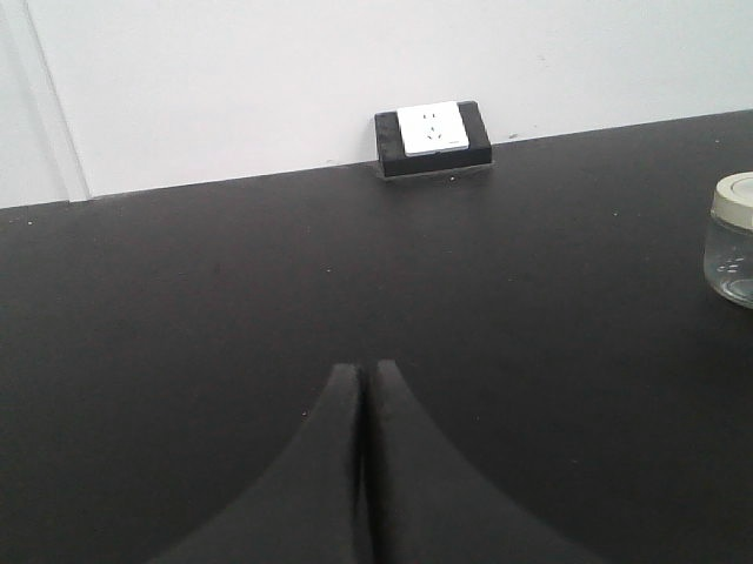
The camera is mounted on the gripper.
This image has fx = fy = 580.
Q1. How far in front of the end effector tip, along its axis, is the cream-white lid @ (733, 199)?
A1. ~27.4cm

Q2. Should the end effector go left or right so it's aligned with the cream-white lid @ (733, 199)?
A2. right

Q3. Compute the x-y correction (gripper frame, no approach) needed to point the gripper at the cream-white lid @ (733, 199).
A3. 25.2cm to the right, 3.9cm down

